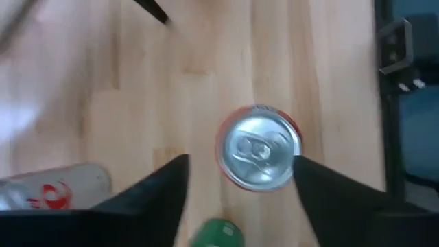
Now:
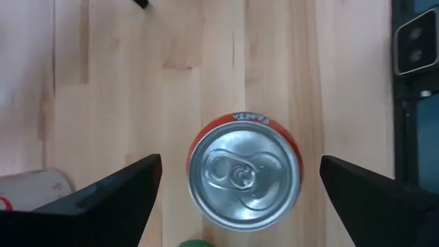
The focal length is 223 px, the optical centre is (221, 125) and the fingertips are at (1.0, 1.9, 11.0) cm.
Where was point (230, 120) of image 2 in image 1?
[248, 110]
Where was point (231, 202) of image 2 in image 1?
[252, 170]
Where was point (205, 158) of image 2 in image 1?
[232, 138]
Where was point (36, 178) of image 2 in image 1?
[80, 170]
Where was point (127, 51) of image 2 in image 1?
[152, 61]
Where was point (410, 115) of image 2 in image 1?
[393, 106]
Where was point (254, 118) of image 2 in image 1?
[266, 108]
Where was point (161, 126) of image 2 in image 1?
[184, 123]
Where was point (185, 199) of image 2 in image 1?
[209, 181]
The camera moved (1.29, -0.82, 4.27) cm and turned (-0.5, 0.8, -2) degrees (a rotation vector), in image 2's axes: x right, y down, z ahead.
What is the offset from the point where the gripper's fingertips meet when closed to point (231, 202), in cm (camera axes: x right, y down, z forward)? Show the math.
Match in image 1: (252, 170)
Lens distortion: small
Without the rotation = (252, 170) rotated by (0.5, -0.8, 2) degrees = (247, 169)
Disparity in y = 169 − 202 = -33 px
Pixels from centre = 169 − 125 = 44 px
Depth = (focal length × move down − pixels from centre × move ahead) ÷ disparity = (223 × (-0.82) − 44 × 4.27) ÷ (-33) = (-182.86 − 187.88) ÷ (-33) = -370.74 ÷ (-33) = 11.2 cm
Right of the camera = (x − centre x) × depth ÷ focal length = (231 − 221) × 11.2 ÷ 223 = 0.5 cm
Down from the camera = (y − centre y) × depth ÷ focal length = (202 − 125) × 11.2 ÷ 223 = 3.9 cm
From the fingertips = (right, down, depth) − fingertips = (0.5, 3.9, 11.2) − (1.0, 1.9, 11.0) = (-0.5, 2.0, 0.2) cm
Would closing now pinch that exact spot? no
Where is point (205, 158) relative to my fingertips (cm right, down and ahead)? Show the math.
Match in image 1: (232, 138)
Lens distortion: small
Without the rotation = (232, 138) rotated by (0.5, -0.8, 2) degrees = (228, 136)
Disparity in x = 228 − 205 = 23 px
Pixels from centre = 228 − 221 = 7 px
Depth = (focal length × move right − pixels from centre × move ahead) ÷ disparity = (223 × 1.29 − 7 × 4.27) ÷ 23 = (287.67 − 29.89) ÷ 23 = 257.78 ÷ 23 = 11.2 cm
Right of the camera = (x − centre x) × depth ÷ focal length = (205 − 221) × 11.2 ÷ 223 = -0.8 cm
Down from the camera = (y − centre y) × depth ÷ focal length = (158 − 125) × 11.2 ÷ 223 = 1.7 cm
From the fingertips = (right, down, depth) − fingertips = (-0.8, 1.7, 11.2) − (1.0, 1.9, 11.0) = (-1.8, -0.2, 0.2) cm
Would closing now pinch that exact spot? yes
